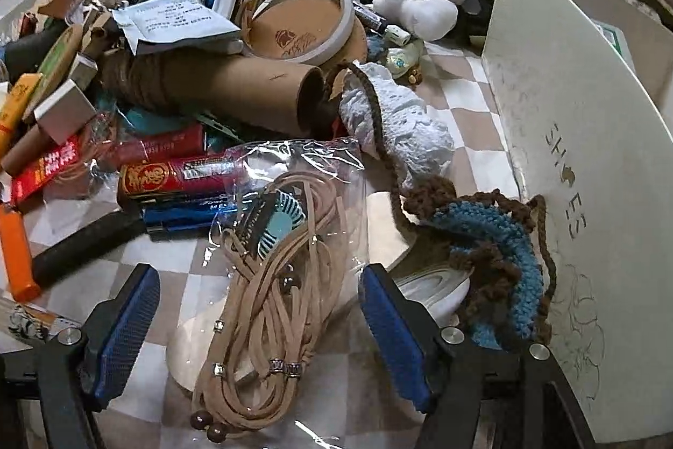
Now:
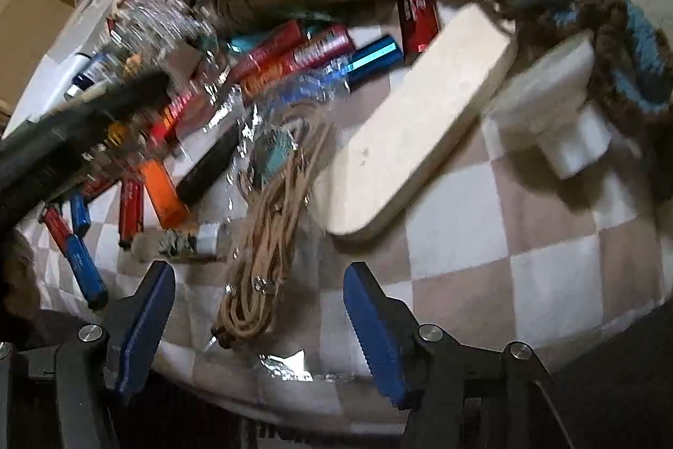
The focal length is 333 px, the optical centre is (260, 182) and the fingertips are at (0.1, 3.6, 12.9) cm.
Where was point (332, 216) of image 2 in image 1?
[177, 369]
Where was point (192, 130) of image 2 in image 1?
[62, 196]
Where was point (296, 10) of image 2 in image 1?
[207, 114]
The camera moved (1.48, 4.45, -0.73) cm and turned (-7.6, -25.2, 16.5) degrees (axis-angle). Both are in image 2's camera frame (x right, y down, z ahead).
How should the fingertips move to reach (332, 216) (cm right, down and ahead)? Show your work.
Match in image 1: (177, 369)
Lens distortion: too large to triangulate
Depth ≈ 13.0 cm
Right of the camera = (x − centre x) × depth ÷ focal length = (332 − 260) × 13.0 ÷ 333 = 2.8 cm
Down from the camera = (y − centre y) × depth ÷ focal length = (216 − 182) × 13.0 ÷ 333 = 1.3 cm
Offset = (right, down, depth) − fingertips = (2.8, 1.3, 13.0) − (0.1, 3.6, 12.9) = (2.7, -2.3, 0.1) cm
If I closed now, would that point be between the fingertips? no
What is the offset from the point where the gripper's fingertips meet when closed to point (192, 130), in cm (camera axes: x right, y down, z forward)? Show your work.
Match in image 1: (62, 196)
Lens distortion: too large to triangulate
Depth ≈ 24.2 cm
Right of the camera ≈ -5.1 cm
Down from the camera ≈ -3.9 cm
Offset = (right, down, depth) − fingertips = (-5.1, -3.9, 24.2) − (0.1, 3.6, 12.9) = (-5.2, -7.5, 11.3) cm
If I closed now, would that point be between the fingertips? no
